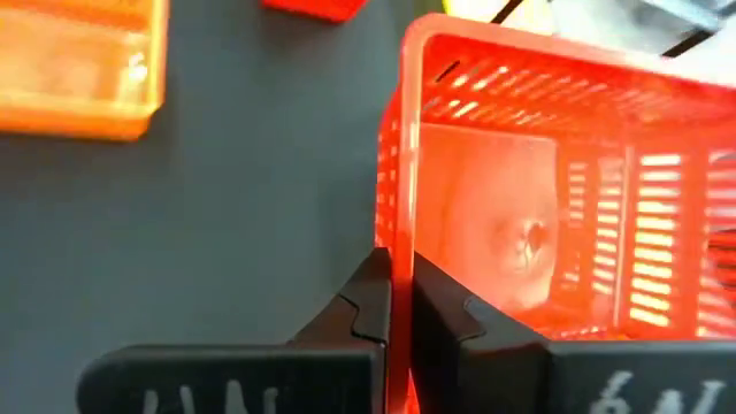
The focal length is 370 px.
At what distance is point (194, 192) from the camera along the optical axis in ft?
0.907

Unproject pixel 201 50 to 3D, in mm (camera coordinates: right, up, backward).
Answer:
(-141, 134, -315)

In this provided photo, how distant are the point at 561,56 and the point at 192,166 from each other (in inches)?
10.12

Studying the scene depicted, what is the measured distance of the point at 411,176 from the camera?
0.288ft

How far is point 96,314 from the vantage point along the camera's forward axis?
0.755 feet

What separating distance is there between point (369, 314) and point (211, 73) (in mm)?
307

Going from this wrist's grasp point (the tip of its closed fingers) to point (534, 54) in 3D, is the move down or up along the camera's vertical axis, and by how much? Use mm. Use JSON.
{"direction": "up", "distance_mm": 62}

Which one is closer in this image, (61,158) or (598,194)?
(598,194)

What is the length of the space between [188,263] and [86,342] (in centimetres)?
7.1

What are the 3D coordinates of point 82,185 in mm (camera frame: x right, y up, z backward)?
(-192, 15, -249)

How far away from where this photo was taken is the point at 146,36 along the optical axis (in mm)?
293

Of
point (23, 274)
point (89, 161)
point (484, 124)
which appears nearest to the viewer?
point (484, 124)

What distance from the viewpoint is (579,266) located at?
0.197 meters

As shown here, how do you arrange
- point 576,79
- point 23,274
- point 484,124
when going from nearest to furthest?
point 576,79 → point 484,124 → point 23,274

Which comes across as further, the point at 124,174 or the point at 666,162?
the point at 124,174

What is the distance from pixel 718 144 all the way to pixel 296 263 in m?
0.260

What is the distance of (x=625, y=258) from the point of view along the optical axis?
0.650 feet

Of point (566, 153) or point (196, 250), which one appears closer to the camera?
point (566, 153)

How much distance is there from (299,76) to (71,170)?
7.59 inches

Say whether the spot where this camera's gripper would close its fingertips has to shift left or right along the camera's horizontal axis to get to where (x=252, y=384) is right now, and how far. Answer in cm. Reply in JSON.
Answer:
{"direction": "left", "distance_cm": 2.1}

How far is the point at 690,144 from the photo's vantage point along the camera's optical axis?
0.600 feet

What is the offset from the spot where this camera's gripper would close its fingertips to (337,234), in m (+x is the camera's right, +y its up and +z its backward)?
(-0.036, -0.003, -0.202)

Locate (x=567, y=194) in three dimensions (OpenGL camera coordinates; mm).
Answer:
(105, 7, -197)

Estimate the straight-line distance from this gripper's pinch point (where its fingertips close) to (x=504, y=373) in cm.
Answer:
6.7

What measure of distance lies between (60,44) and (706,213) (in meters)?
0.416

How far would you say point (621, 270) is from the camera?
0.649 ft

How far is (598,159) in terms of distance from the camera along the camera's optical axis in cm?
20.0
